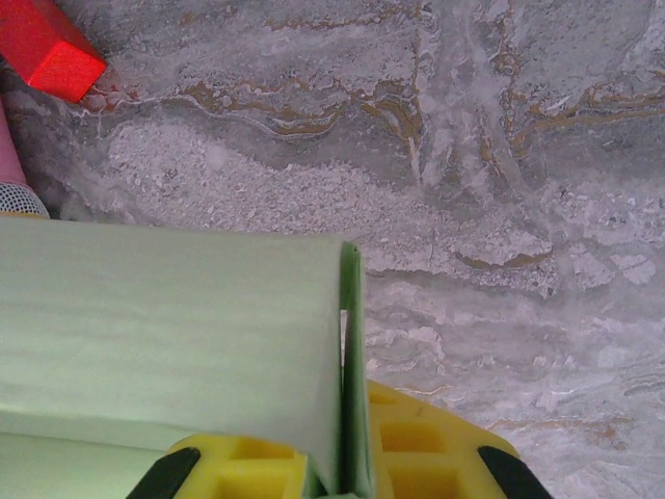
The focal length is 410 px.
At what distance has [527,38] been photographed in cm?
17.4

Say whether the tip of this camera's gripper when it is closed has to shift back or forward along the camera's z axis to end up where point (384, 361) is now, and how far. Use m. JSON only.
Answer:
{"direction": "forward", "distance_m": 0.098}

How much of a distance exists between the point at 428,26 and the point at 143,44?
148 millimetres

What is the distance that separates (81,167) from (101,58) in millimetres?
60

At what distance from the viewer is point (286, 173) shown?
19.9 centimetres

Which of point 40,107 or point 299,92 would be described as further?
point 40,107

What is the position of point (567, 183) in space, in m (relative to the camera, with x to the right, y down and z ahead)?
(0.100, -0.028, 0.172)

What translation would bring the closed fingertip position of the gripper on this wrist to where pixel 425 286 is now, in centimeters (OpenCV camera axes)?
(4.1, -1.9, 9.3)

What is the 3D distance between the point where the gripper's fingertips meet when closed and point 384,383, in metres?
0.104

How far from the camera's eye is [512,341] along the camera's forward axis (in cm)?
17.9

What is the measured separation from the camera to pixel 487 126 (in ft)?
0.587

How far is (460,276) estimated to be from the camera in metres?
0.183

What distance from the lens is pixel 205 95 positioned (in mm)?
208

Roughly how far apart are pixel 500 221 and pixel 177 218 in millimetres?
159

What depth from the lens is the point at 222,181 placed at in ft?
0.678

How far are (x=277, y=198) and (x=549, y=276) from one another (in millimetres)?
129

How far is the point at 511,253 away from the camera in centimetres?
17.8

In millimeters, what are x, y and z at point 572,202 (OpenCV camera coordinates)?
(102, -20, 172)

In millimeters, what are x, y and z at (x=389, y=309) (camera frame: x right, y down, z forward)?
(26, 28, 190)

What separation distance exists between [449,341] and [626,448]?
8.4 centimetres

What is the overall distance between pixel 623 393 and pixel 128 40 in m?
0.295

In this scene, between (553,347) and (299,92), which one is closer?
(553,347)

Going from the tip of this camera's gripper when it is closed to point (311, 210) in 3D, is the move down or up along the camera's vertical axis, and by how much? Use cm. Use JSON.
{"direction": "up", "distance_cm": 5.5}

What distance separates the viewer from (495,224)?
0.588 feet
